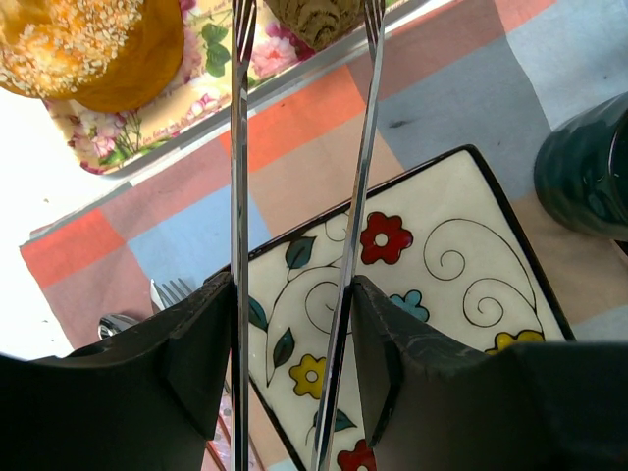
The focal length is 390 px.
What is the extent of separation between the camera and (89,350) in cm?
7.6

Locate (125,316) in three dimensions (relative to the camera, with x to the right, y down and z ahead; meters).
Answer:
(-0.143, 0.061, 0.301)

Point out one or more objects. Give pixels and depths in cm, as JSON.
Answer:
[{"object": "golden pastry", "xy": [93, 49], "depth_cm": 20.8}]

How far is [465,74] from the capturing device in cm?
26.0

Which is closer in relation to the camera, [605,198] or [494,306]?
[605,198]

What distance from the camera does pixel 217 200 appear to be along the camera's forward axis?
28.6 centimetres

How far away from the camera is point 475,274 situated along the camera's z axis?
26.4 cm

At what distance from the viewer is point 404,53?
10.32 inches

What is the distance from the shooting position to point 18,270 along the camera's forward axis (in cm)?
31.2

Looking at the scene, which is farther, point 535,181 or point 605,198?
point 535,181

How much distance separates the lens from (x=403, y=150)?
269mm

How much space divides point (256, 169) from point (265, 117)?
38mm

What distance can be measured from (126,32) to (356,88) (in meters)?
0.146

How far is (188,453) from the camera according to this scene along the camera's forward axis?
9.2 centimetres

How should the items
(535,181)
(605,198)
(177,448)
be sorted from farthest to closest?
1. (535,181)
2. (605,198)
3. (177,448)

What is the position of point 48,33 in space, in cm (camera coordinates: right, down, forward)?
(-13.9, -11.1, 20.6)

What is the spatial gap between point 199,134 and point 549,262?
0.265 metres

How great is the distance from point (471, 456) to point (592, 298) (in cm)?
28.4
